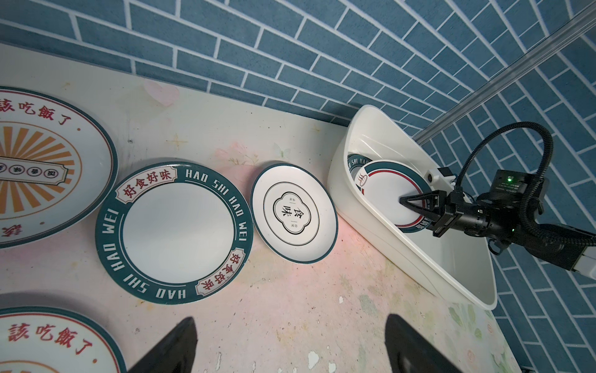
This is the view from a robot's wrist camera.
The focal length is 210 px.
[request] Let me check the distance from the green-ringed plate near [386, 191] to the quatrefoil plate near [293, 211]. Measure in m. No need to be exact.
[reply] ~0.23 m.
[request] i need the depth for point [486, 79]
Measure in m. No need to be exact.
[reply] ~0.59 m.
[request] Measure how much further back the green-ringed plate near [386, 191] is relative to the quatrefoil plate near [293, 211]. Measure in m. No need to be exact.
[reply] ~0.09 m.
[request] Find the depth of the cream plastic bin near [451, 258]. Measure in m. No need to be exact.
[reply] ~0.57 m.
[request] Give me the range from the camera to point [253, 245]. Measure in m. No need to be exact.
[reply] ~0.32 m.
